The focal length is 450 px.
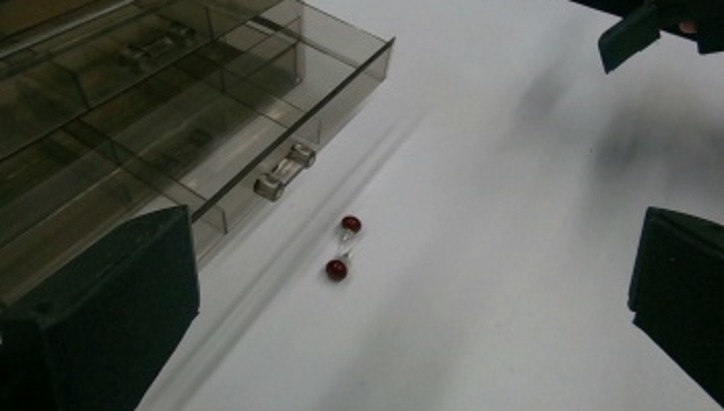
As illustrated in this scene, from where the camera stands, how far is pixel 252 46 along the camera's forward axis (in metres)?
0.257

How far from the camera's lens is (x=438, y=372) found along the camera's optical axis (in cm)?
20.8

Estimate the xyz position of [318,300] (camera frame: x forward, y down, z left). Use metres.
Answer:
(0.225, 0.047, 0.021)

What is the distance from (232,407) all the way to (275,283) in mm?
60

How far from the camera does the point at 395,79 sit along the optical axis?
13.56 inches

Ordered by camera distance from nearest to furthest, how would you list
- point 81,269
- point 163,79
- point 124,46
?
point 81,269
point 124,46
point 163,79

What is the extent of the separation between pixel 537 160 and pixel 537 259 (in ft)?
0.270

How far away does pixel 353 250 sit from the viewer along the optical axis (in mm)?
244

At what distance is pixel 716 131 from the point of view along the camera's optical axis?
0.343 m

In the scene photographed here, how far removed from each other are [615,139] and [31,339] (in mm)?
358

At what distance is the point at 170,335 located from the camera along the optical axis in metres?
0.079

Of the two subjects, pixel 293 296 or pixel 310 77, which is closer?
pixel 293 296

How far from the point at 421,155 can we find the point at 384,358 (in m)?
0.137

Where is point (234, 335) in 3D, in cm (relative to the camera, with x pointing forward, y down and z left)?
(21.0, 6.0, 5.9)

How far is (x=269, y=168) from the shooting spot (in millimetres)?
203

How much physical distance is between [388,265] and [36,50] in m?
0.177

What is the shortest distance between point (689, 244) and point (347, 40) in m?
0.240

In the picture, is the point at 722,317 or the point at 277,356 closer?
the point at 722,317

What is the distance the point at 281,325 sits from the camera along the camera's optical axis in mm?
215

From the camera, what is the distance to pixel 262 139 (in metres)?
0.288

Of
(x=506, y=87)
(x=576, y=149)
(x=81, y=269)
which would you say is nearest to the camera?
(x=81, y=269)

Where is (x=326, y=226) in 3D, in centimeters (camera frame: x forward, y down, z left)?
(25.3, 1.1, 1.9)

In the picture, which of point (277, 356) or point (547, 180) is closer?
point (277, 356)
